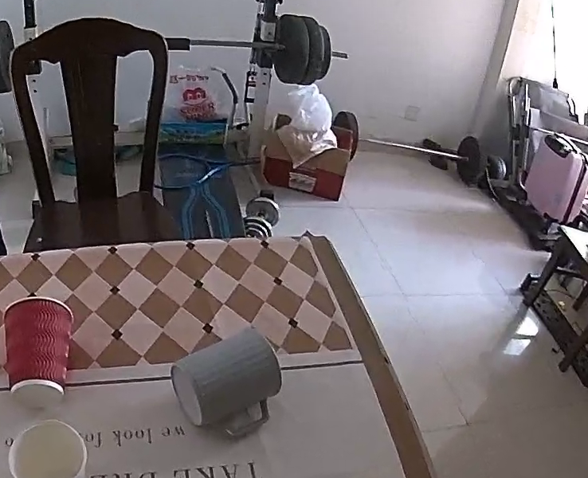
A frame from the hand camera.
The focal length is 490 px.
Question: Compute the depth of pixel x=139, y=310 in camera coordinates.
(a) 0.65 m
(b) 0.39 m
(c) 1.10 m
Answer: (a) 0.65 m

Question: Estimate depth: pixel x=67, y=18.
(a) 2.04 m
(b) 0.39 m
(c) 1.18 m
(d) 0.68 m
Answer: (a) 2.04 m

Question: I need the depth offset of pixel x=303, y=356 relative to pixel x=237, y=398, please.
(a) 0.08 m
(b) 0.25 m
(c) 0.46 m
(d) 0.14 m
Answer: (d) 0.14 m

